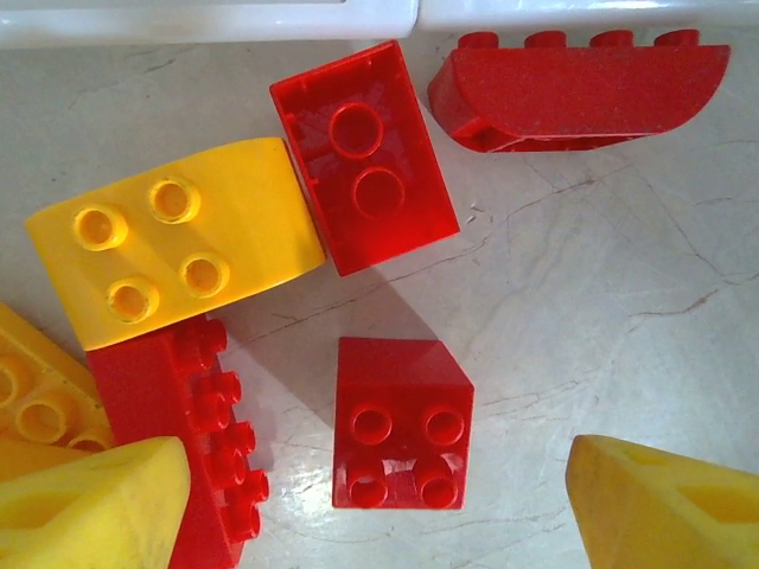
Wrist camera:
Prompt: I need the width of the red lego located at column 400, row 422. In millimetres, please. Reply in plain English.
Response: It's about 30 millimeters across.

